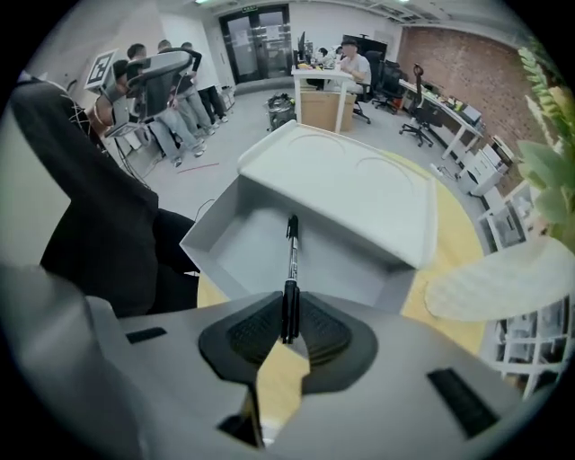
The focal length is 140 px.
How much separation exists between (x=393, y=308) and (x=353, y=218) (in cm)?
9.8

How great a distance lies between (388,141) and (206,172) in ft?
8.098

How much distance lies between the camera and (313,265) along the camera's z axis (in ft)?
0.546

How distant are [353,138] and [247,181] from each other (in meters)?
1.909

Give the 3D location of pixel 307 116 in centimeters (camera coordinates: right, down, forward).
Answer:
(19.5, -136.0, 140.1)

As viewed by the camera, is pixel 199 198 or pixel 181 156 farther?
pixel 181 156

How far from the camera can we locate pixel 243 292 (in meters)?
0.152

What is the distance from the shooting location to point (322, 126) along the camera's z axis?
1.509 m

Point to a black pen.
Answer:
(290, 255)

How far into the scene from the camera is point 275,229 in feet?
0.618

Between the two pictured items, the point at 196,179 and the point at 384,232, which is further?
the point at 196,179

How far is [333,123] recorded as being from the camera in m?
1.461

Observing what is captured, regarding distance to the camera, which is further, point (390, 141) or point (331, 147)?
point (390, 141)

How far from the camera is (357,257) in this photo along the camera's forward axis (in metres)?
0.162

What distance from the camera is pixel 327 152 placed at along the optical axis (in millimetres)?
163

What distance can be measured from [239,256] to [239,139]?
6.695 ft

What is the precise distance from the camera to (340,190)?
13.6 cm

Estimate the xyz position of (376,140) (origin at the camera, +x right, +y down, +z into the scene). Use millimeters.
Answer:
(1165, -1171, 1491)
